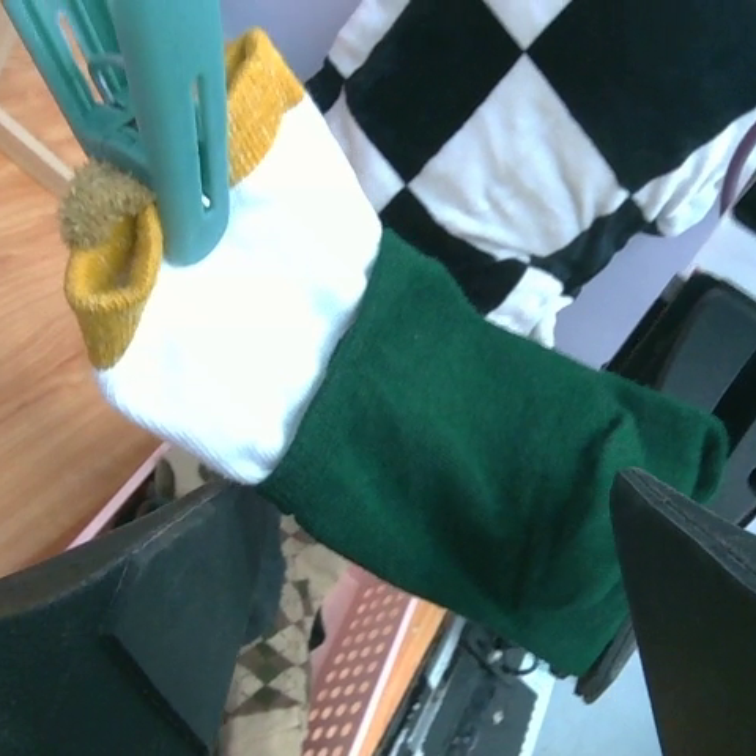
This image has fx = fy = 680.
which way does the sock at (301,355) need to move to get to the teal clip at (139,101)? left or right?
left
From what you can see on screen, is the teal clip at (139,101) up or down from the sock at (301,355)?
up
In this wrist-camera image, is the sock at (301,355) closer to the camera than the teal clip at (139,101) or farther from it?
farther
